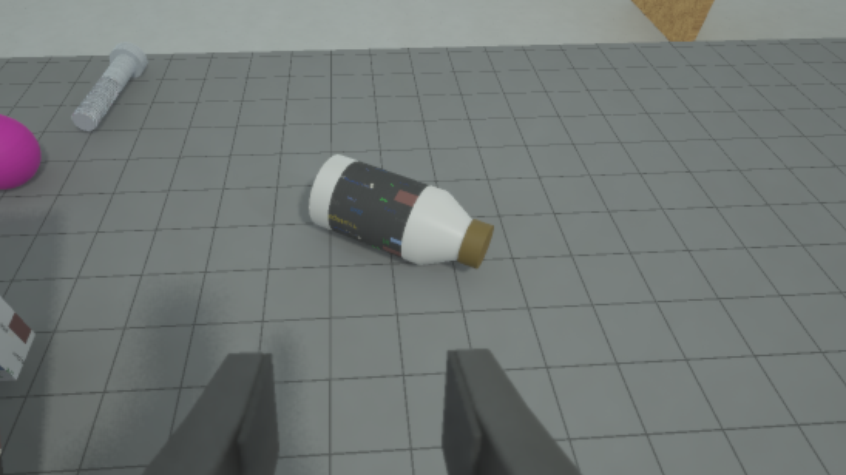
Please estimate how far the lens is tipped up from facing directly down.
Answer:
43°.
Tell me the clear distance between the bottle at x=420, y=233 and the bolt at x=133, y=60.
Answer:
9.0 in.
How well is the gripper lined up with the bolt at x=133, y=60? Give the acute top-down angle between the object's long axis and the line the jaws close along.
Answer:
86°.
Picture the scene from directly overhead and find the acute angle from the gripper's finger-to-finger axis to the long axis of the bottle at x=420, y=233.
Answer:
30°.
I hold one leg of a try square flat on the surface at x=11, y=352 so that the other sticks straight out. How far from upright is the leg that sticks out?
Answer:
90°.
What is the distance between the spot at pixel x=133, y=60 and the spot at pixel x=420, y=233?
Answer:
14.4 in.
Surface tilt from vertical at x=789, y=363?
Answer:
90°.
